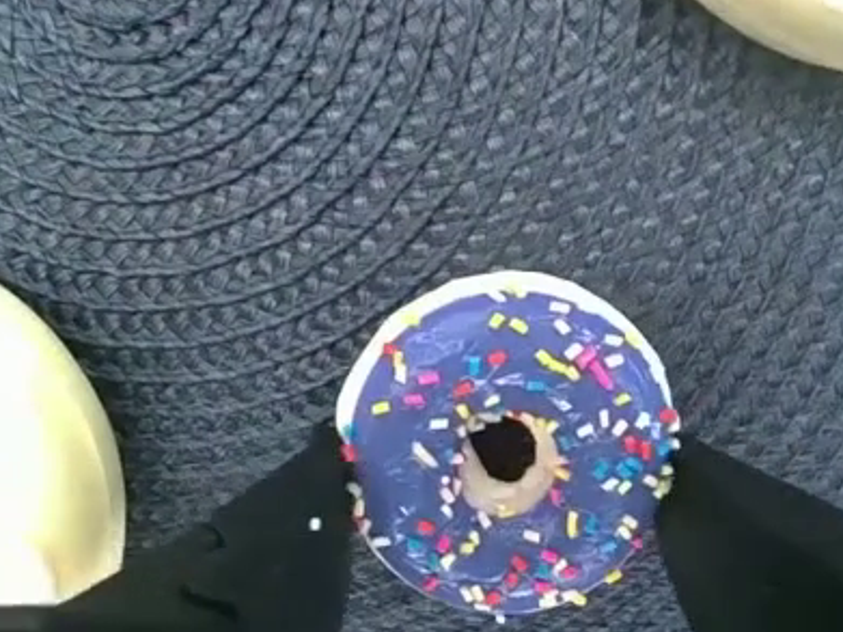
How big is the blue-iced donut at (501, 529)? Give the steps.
Actual size ~ 4.7 cm
Edges: (482, 277), (538, 609)
Size in pixels = sqrt((538 - 482)**2 + (609 - 277)**2) = 337 px
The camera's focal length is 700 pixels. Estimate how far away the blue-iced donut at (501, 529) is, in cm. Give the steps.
Depth = focal length * actual size / size in pixels = 700 * 4.7 / 337 = 9.8 cm
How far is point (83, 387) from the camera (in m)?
0.102
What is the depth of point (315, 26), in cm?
10.0
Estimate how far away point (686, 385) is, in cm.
11.1
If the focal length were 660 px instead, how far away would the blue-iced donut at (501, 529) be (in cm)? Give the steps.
Depth = focal length * actual size / size in pixels = 660 * 4.7 / 337 = 9.2 cm
